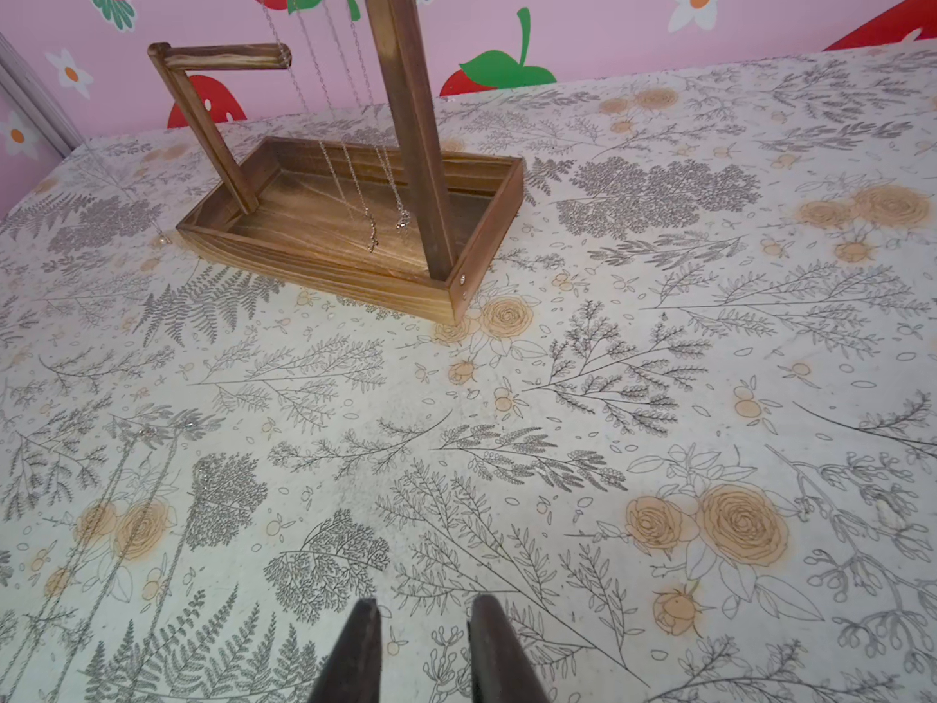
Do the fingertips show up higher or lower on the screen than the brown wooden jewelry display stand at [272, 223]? lower
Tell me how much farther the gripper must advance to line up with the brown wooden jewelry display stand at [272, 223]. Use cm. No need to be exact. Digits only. 41
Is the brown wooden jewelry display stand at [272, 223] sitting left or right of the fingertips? left
